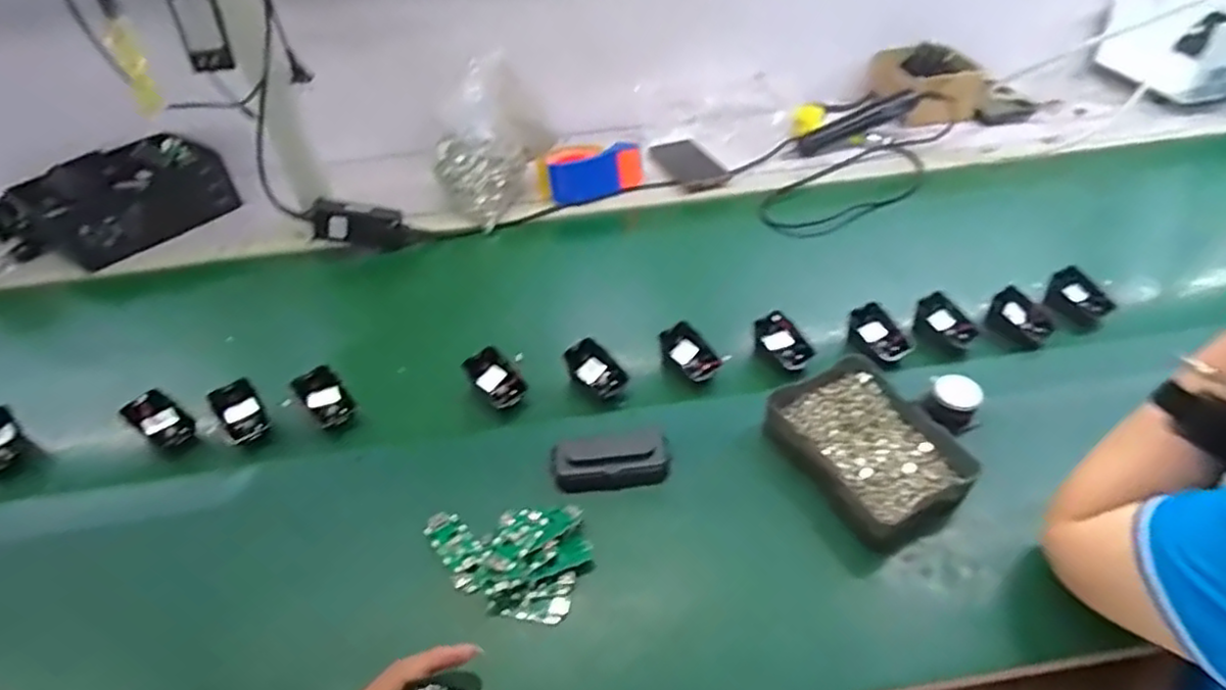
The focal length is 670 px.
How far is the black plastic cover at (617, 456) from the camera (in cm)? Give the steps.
Opposite edges: (550, 469), (669, 454)
Real size ≈ 11.2 cm
Size in pixels = √((669 - 550)² + (469 - 454)²) = 120 px
Depth = focal length · real size / size in pixels = 670 · 11.2 / 120 = 62.5 cm
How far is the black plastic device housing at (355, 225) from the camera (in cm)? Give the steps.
Opposite edges: (308, 218), (415, 236)
Real size ≈ 15.0 cm
Size in pixels = √((415 - 308)² + (236 - 218)²) = 109 px
Depth = focal length · real size / size in pixels = 670 · 15.0 / 109 = 92.2 cm
